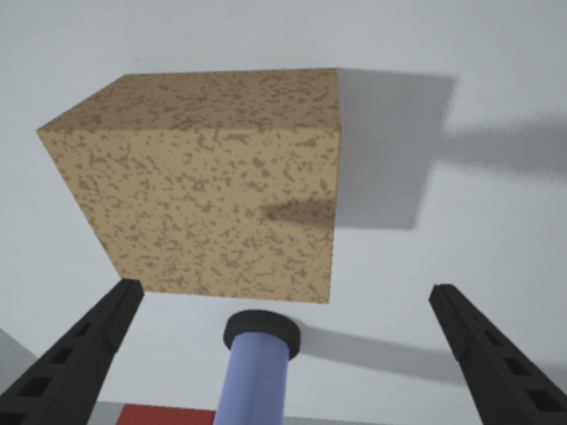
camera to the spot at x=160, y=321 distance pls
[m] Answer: I'd say 0.392 metres.
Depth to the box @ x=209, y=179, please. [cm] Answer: I'd say 14.3 centimetres.
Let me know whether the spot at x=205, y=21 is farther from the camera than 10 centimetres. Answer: yes
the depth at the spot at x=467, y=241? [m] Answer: 0.258 metres or so.
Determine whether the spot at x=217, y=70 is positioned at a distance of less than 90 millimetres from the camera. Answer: no
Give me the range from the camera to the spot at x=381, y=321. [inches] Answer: Looks like 13.4 inches.
